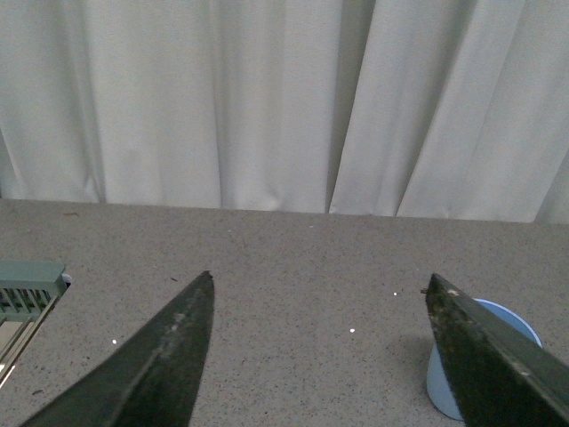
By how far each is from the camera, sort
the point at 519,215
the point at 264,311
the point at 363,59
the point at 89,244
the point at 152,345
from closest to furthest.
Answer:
the point at 152,345
the point at 264,311
the point at 363,59
the point at 89,244
the point at 519,215

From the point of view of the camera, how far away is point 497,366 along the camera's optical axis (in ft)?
0.229

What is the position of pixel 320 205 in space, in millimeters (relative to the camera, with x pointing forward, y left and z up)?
(635, -65, 25)

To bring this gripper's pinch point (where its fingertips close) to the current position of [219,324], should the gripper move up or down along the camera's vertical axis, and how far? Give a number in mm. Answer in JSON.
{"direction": "down", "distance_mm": 108}

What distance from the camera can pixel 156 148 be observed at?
0.575m

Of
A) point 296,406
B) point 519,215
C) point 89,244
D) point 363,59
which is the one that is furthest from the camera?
point 519,215

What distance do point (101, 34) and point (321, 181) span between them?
1.274 feet

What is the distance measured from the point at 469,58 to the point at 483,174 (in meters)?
0.204

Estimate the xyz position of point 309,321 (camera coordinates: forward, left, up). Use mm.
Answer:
(436, -31, -126)

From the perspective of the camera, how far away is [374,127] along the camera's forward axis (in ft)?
1.812

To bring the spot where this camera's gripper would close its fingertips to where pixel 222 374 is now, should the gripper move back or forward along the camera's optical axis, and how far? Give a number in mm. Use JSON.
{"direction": "forward", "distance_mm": 270}

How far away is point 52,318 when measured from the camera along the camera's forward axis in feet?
1.377

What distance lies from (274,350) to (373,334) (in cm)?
12.2

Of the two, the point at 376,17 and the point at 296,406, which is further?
the point at 376,17

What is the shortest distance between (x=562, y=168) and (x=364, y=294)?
439mm

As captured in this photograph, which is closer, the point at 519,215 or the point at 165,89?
the point at 165,89

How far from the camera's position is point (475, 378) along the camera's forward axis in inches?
3.01

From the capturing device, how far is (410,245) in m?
0.586

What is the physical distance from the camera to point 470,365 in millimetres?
78

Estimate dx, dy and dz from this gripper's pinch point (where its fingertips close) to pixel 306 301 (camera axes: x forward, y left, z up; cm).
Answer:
(36.2, -1.9, -8.9)

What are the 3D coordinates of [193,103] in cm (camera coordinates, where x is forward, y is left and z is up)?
(53.5, 13.7, 17.4)

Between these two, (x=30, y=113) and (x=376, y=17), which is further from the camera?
(x=30, y=113)

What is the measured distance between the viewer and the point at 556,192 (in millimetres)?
640

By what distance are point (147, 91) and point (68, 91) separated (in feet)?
0.407

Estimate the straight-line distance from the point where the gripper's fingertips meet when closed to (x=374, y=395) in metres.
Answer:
0.319

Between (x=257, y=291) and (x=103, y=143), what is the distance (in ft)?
1.151

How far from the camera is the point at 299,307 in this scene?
455 millimetres
